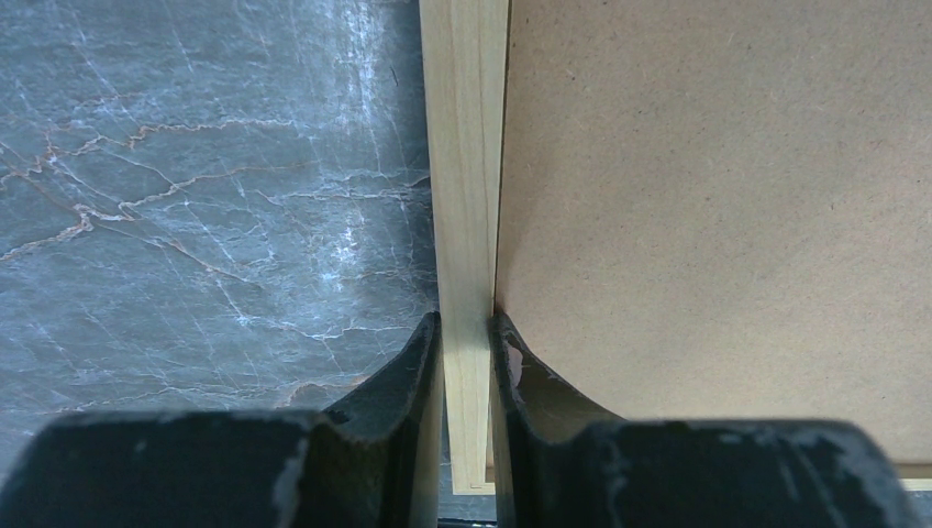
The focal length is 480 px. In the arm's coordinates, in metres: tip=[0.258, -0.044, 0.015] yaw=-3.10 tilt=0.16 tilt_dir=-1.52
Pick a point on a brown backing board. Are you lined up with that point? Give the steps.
Brown backing board: at (713, 286)
Going straight down, the gripper lands at: (467, 324)
Error right in the picture ≈ 0.076 m
Error up in the picture ≈ 0.012 m
Picture right, in the arm's axes = (cos(yaw), sin(yaw)) = (cos(-3.10), sin(-3.10)) = (-0.999, -0.042)
Picture up, in the arm's axes = (-sin(yaw), cos(yaw)) = (0.042, -0.999)
Move = error right × picture right + error up × picture up = 0.076 × (-0.999, -0.042) + 0.012 × (0.042, -0.999) = (-0.075, -0.015) m
Goal = tip + move = (0.258, -0.044) + (-0.075, -0.015) = (0.183, -0.059) m
Distance to move = √((-0.075)² + (-0.015)²) = 0.076 m
Lined up (within 0.02 m)? 0.076 ≥ 0.02, so no
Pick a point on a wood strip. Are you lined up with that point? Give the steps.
Wood strip: at (464, 26)
Going straight down, the gripper lands at: (467, 324)
Error right in the picture ≈ 0.001 m
Error up in the picture ≈ 0.087 m
Picture right, in the arm's axes = (cos(yaw), sin(yaw)) = (cos(-3.10), sin(-3.10)) = (-0.999, -0.042)
Picture up, in the arm's axes = (-sin(yaw), cos(yaw)) = (0.042, -0.999)
Move = error right × picture right + error up × picture up = 0.001 × (-0.999, -0.042) + 0.087 × (0.042, -0.999) = (0.003, -0.087) m
Goal = tip + move = (0.258, -0.044) + (0.003, -0.087) = (0.261, -0.131) m
Distance to move = √(0.003² + (-0.087)²) = 0.087 m
Lined up (within 0.02 m)? 0.087 ≥ 0.02, so no
